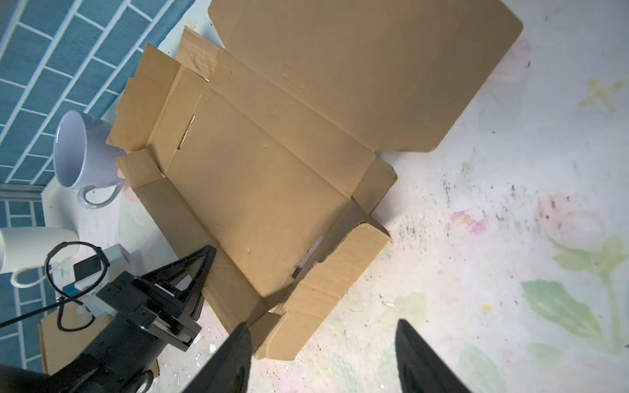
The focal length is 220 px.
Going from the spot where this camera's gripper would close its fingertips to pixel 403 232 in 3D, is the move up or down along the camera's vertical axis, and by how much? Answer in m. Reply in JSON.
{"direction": "up", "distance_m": 0.026}

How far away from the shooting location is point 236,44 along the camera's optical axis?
0.30m

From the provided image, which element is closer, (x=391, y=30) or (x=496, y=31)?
(x=496, y=31)

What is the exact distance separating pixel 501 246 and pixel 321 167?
178 mm

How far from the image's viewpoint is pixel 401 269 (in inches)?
8.63

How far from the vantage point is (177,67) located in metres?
0.33

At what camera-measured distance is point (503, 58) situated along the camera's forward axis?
0.19 meters

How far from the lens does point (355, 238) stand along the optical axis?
191 millimetres

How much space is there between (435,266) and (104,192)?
0.61m

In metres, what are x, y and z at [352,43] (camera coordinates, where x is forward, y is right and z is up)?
(0.233, 0.035, 0.159)

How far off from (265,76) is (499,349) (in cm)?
35.8

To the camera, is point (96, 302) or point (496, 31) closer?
point (496, 31)

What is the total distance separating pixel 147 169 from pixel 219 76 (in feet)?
0.59

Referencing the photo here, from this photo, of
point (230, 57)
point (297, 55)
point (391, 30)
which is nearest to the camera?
point (391, 30)

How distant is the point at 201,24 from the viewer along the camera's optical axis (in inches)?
13.60

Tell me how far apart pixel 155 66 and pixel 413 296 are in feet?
1.43

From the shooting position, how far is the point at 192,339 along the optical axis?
0.866 ft

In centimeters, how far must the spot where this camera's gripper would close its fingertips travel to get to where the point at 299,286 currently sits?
10.2

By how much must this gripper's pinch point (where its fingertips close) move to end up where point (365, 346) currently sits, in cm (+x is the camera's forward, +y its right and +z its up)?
(13.8, 4.8, -8.6)

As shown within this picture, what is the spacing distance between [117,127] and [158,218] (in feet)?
0.50

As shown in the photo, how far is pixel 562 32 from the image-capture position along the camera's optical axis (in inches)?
6.86

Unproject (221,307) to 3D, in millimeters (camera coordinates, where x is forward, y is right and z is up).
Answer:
(259, -115, -111)

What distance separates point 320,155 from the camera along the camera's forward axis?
248mm

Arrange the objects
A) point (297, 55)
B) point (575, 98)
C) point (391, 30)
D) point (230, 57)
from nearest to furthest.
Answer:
point (575, 98) → point (391, 30) → point (297, 55) → point (230, 57)

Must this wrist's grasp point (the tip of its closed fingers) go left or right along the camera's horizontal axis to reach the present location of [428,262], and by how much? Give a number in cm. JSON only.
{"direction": "right", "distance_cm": 10.3}

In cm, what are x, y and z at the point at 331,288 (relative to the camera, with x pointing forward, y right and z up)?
(21.2, 1.1, -7.4)

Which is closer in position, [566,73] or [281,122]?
[566,73]
